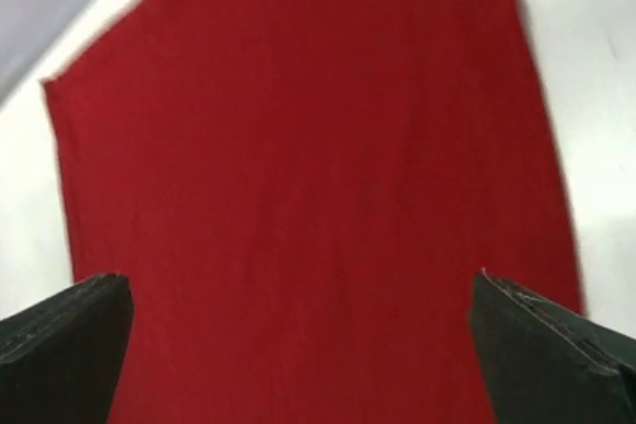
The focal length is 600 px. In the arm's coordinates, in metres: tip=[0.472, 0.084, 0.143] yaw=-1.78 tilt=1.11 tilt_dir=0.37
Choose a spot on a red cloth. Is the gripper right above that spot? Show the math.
Red cloth: pixel (306, 139)
Spot straight below the gripper: (540, 229)
Error right in the image: about -0.142 m
Error up in the image: about 0.041 m
Image right, in the arm's axes = (cos(yaw), sin(yaw)) = (cos(-1.78), sin(-1.78)) = (-0.208, -0.978)
Image up, in the arm's axes = (-sin(yaw), cos(yaw)) = (0.978, -0.208)
Move = error right * image right + error up * image up = -0.142 * (-0.208, -0.978) + 0.041 * (0.978, -0.208) = (0.070, 0.130) m
New position = tip + move = (0.472, 0.084) + (0.070, 0.130) = (0.542, 0.214) m
Distance to move = sqrt(0.070^2 + 0.130^2) = 0.148 m
Lined up (within 0.02 m)? 0.148 >= 0.02, so no
